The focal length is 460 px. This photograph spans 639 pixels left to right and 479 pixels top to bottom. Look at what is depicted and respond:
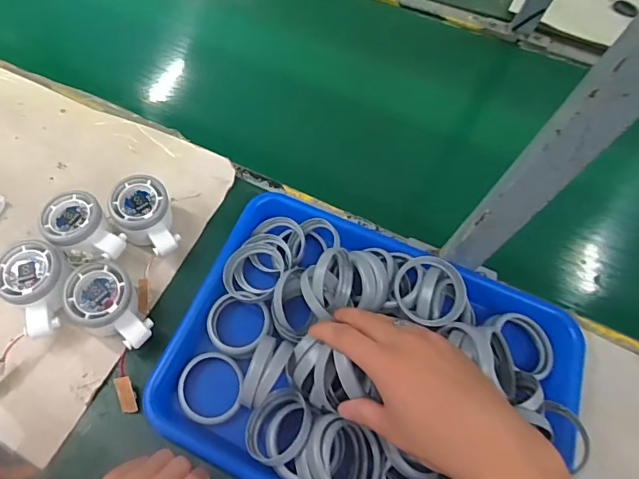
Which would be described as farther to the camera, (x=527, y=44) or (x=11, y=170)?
(x=527, y=44)

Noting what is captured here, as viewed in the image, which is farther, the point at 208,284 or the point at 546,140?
the point at 208,284

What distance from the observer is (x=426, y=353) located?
0.319 meters

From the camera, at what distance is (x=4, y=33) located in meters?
1.110

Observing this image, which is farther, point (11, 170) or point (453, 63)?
point (453, 63)

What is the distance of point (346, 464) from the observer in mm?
410

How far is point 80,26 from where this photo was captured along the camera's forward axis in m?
0.977

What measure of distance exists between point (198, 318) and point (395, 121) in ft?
1.680

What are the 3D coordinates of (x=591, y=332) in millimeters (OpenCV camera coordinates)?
(243, 81, 481)

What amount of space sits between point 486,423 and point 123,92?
1.057 meters

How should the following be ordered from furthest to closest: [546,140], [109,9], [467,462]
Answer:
[109,9] → [546,140] → [467,462]

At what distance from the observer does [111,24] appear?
0.950 m

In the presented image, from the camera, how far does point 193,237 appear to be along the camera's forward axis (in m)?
0.474

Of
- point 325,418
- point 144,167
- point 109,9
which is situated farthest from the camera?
point 109,9

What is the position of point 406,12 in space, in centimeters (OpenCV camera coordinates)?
(12.9, -34.8, 69.6)

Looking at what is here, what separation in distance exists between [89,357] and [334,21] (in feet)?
2.066

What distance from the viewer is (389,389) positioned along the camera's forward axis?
0.315 metres

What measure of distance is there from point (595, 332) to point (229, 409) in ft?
1.129

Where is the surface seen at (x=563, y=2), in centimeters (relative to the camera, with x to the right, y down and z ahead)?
(41.2, -41.1, 82.3)

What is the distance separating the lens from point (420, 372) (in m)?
0.308

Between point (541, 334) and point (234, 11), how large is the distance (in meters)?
0.708

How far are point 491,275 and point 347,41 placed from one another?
0.466 m

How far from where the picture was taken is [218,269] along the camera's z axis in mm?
434
